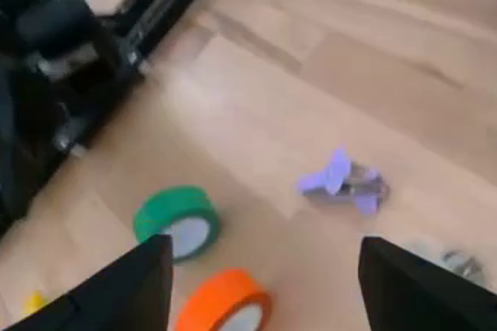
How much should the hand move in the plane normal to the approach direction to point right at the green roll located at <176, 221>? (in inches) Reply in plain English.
To line the gripper up with the green roll located at <176, 221> in its own frame, it should move 1.8 in to the left and 3.4 in down.
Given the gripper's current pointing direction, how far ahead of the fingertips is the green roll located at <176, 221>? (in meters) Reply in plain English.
Depth-wise, along the approach, the green roll located at <176, 221> lies in front of the fingers by 0.199 m.
